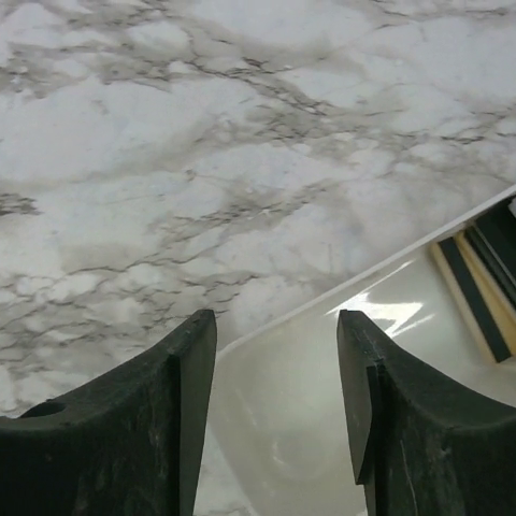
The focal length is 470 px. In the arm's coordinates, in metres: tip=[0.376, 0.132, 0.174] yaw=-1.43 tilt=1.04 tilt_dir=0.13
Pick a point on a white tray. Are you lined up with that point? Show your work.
White tray: pixel (277, 419)
Going straight down, the gripper lands at: (279, 329)
Gap right in the image ≈ 0.000 m
Gap up in the image ≈ -0.058 m
Image right, in the arm's axes = (cos(yaw), sin(yaw)) = (cos(-1.43), sin(-1.43)) = (0.140, -0.990)
Image up, in the arm's axes = (-sin(yaw), cos(yaw)) = (0.990, 0.140)
Move = gap right * image right + gap up * image up = 0.000 * (0.140, -0.990) + (-0.058) * (0.990, 0.140) = (-0.057, -0.008) m
Target = tip + move = (0.376, 0.132) + (-0.057, -0.008) = (0.319, 0.124) m
Length of the move = sqrt((-0.057)^2 + (-0.008)^2) = 0.058 m
Lined up (within 0.02 m)? 0.058 >= 0.02, so no
